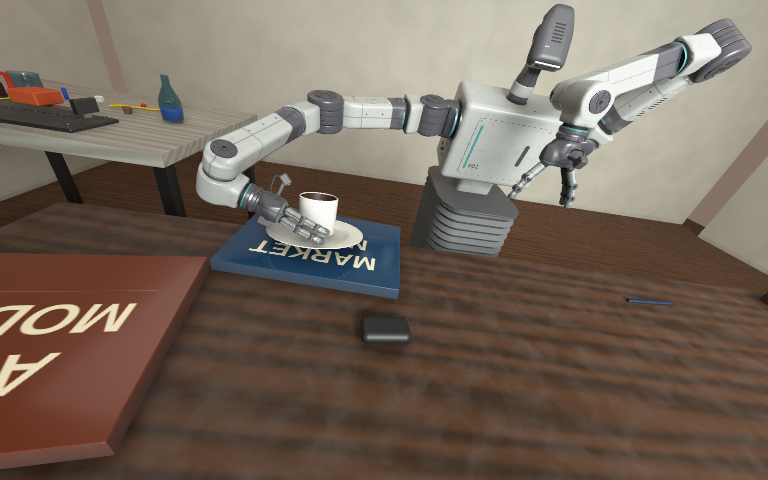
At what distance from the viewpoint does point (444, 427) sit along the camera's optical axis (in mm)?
404

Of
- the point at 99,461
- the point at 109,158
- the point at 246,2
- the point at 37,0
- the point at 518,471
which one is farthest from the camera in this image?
the point at 246,2

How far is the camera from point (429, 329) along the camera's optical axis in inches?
21.83

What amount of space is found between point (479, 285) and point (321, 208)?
426 mm

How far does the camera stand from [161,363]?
1.366 feet

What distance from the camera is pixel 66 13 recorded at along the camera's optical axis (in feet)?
6.897

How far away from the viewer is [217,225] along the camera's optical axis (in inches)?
29.04

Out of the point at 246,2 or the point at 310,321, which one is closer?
the point at 310,321

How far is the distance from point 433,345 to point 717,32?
0.961m

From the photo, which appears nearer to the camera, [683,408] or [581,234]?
[683,408]

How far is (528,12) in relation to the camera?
2577mm

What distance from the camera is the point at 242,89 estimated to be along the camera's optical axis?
2.876 m

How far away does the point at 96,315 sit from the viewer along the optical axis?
430mm

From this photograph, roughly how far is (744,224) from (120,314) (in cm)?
507.5

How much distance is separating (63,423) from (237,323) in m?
0.215

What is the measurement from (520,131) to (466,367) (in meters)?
0.746

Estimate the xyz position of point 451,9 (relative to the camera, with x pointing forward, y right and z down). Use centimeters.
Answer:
(255.8, 61.3, -209.4)

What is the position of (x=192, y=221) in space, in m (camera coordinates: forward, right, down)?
(0.735, -0.500, -0.048)

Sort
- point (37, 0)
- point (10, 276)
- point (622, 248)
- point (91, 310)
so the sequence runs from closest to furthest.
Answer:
point (91, 310) < point (10, 276) < point (37, 0) < point (622, 248)

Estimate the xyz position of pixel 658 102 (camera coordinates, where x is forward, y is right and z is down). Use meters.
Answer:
(0.779, 0.760, -0.381)

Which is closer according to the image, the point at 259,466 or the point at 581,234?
the point at 259,466

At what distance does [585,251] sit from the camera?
2.633 meters

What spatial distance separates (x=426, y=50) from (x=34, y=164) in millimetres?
3269
